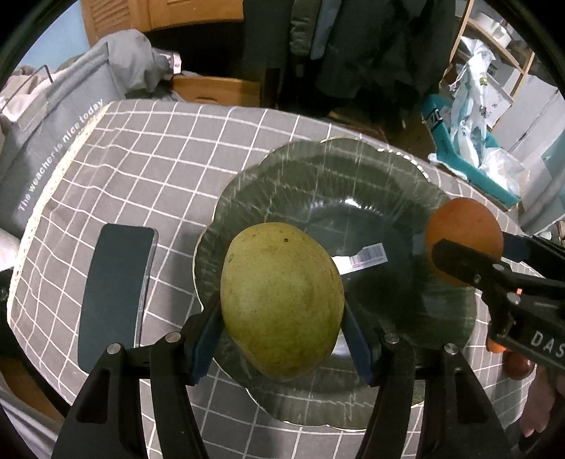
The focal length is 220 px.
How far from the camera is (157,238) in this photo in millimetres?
188

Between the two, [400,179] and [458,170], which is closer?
[400,179]

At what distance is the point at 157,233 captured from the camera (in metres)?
0.19

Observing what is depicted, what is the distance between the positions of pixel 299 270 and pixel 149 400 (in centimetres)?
18.5

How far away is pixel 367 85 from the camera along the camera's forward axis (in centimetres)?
41.7

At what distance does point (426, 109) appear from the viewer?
38.2 cm

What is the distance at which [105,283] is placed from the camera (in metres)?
0.15

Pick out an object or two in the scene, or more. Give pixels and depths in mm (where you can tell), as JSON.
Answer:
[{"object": "yellow-green mango", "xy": [283, 300], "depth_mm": 78}, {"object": "dark glass plate", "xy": [318, 170]}, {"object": "dark phone", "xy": [117, 282], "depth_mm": 157}, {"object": "grey bag", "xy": [53, 141]}, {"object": "grey checked tablecloth", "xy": [159, 159], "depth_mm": 216}]

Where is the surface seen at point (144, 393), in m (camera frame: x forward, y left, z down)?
(0.126, 0.122, 0.138)

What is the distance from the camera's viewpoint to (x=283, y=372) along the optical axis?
0.08m

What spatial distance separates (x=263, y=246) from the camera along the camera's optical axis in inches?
3.53

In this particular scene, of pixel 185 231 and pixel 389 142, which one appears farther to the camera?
pixel 389 142

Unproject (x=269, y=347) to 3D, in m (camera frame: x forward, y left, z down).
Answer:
(0.078, 0.004, 0.043)

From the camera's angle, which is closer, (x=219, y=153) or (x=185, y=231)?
(x=185, y=231)

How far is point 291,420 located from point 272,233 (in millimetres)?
161

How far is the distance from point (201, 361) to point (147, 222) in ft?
0.58

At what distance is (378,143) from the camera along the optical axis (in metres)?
0.24

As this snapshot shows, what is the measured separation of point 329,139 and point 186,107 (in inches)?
7.46
